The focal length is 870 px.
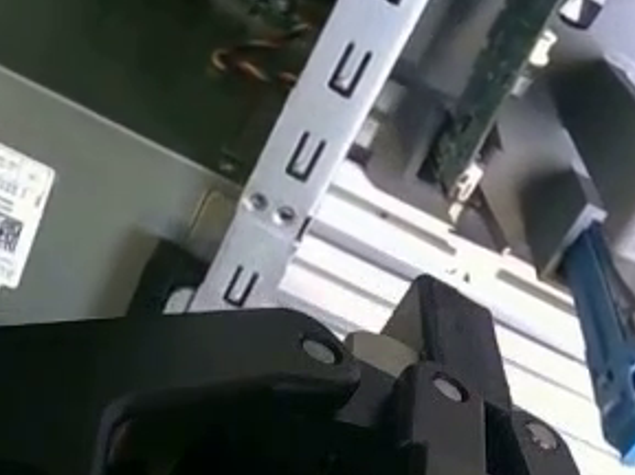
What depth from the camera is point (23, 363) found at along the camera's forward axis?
0.284 ft

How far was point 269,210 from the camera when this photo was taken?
207mm

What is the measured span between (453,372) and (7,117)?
0.471 ft

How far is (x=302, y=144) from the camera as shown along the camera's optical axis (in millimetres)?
200

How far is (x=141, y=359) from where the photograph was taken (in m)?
0.10

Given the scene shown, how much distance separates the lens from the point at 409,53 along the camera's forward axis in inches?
14.17

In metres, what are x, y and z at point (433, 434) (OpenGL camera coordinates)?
(0.014, -0.024, -0.104)

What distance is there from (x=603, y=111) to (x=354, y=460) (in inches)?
9.48

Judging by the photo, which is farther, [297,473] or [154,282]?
[154,282]

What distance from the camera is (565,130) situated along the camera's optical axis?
358 mm

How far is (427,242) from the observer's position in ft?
1.29

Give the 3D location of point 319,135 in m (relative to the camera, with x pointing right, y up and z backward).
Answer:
(0.001, 0.022, -0.199)

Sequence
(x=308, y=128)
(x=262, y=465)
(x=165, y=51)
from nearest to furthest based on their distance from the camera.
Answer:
(x=262, y=465) → (x=308, y=128) → (x=165, y=51)

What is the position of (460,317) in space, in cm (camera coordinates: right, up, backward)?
(2.5, -1.4, -14.9)

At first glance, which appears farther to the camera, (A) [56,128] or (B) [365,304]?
(B) [365,304]

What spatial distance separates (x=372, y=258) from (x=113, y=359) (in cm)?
30.9

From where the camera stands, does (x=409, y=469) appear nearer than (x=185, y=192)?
Yes

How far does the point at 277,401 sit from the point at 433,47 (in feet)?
0.90

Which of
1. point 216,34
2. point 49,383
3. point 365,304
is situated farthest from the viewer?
point 365,304

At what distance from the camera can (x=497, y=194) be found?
373 millimetres

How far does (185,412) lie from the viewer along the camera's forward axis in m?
0.09

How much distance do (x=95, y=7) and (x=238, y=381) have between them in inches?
8.26

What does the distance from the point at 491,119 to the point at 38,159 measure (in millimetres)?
138
